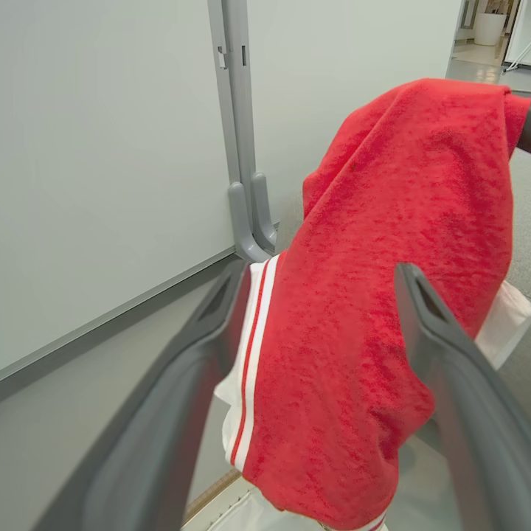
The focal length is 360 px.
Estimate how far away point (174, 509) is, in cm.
6.1
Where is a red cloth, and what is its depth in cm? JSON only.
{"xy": [408, 189], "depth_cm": 18.2}
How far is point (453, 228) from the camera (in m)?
0.17
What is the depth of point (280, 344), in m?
0.22
